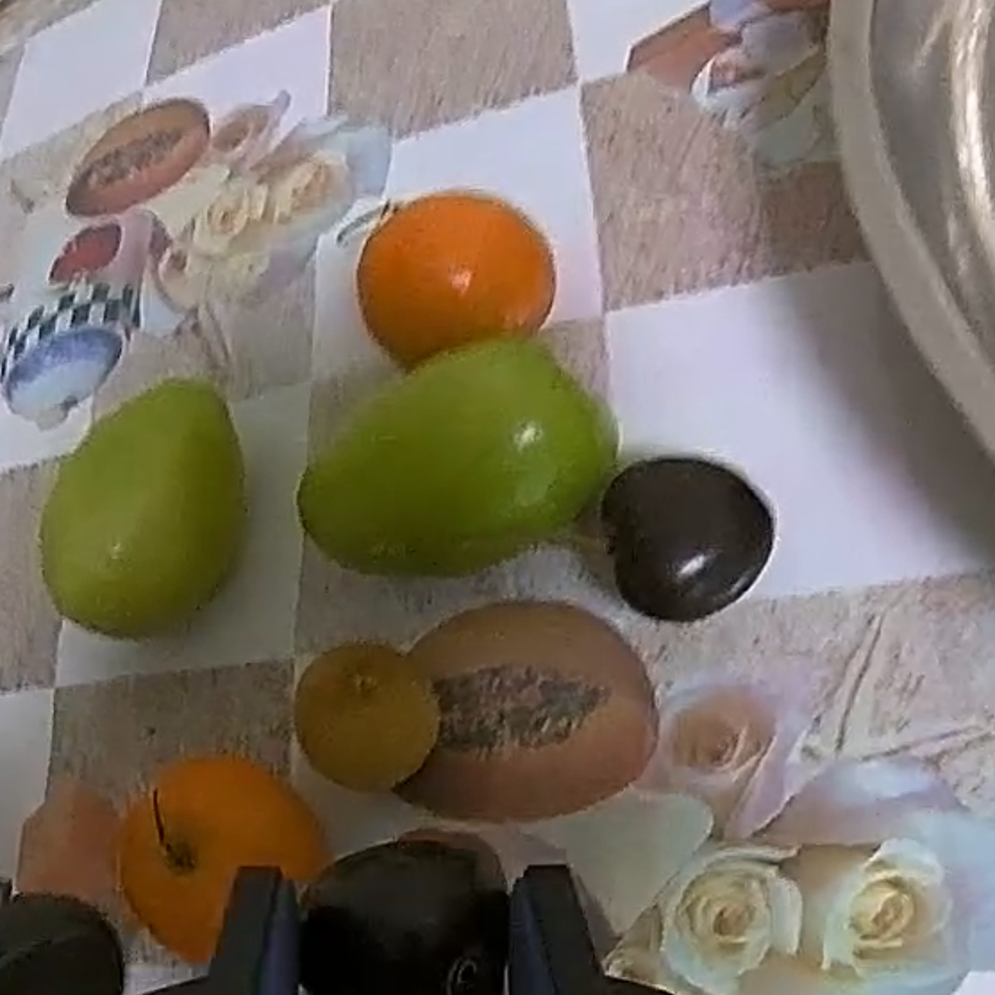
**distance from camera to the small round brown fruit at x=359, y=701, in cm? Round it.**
Around 18 centimeters.

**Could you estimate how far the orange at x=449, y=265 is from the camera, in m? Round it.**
Roughly 0.18 meters.

